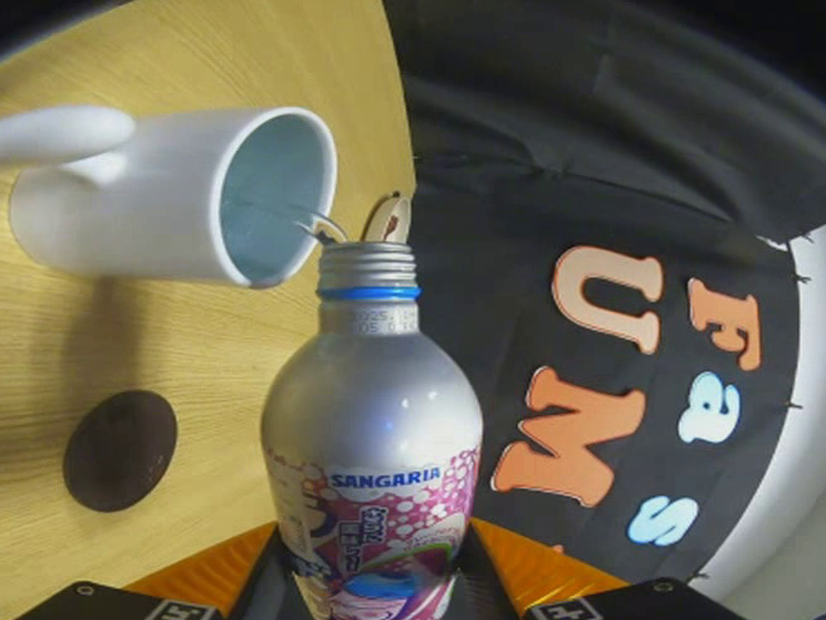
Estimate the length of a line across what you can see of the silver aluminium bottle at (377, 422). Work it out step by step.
True size ≈ 6.2 cm
Edge pixels: (262, 444), (478, 404)
Apparent size = √((478 - 262)² + (444 - 404)²) = 220 px
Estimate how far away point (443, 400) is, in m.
0.105
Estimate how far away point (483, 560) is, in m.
0.113
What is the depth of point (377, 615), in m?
0.119
